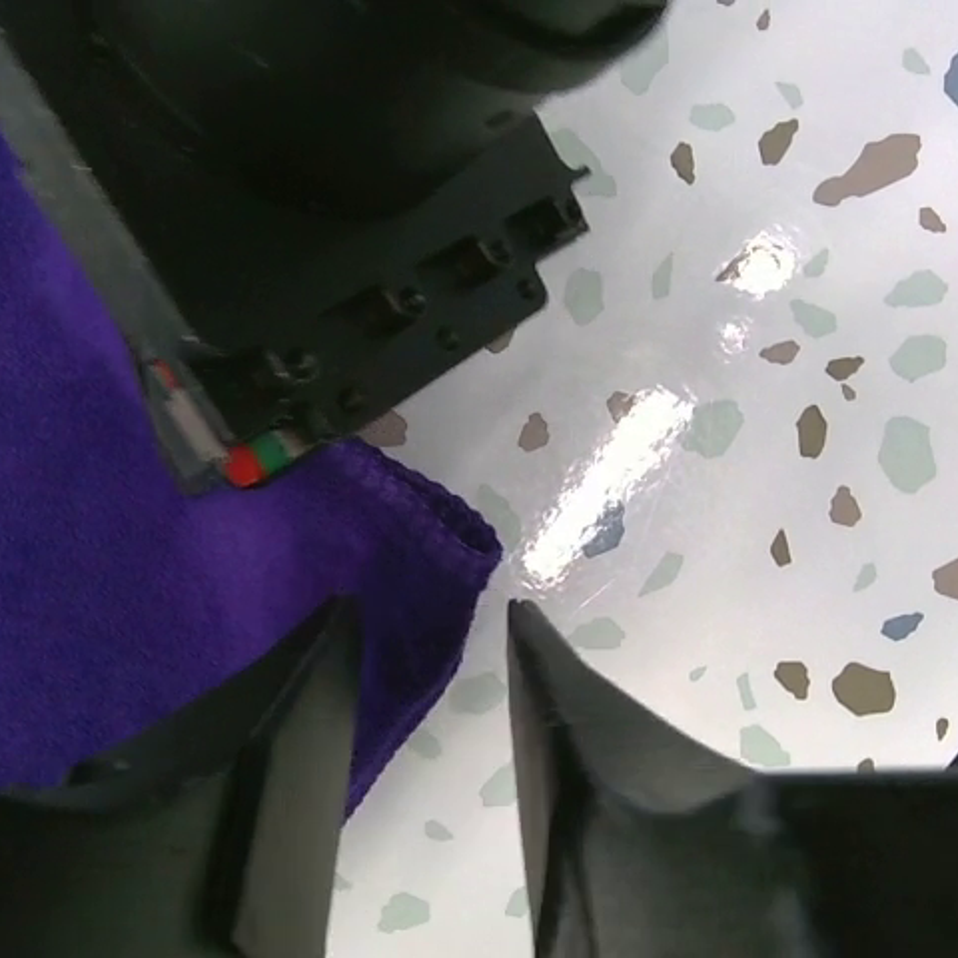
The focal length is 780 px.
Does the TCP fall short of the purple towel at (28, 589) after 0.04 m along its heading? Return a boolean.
False

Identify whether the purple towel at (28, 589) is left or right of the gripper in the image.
left

